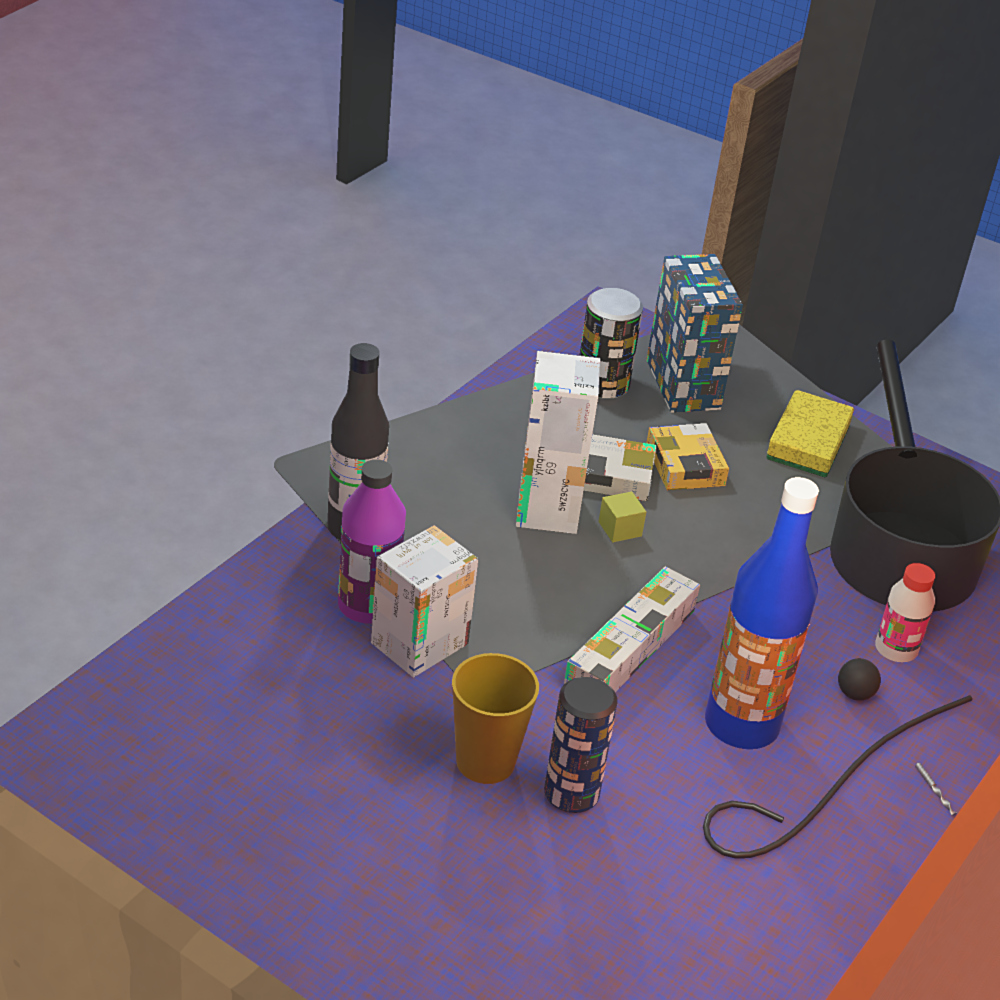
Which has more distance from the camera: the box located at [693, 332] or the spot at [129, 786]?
The box located at [693, 332]
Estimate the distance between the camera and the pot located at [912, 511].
Approx. 2.1 m
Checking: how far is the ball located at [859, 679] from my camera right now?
Approx. 1.9 m
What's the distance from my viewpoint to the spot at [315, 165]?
Approx. 4.4 m
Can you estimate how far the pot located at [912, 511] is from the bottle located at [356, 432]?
Approx. 0.7 m
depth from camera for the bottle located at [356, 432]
Approx. 1.9 m
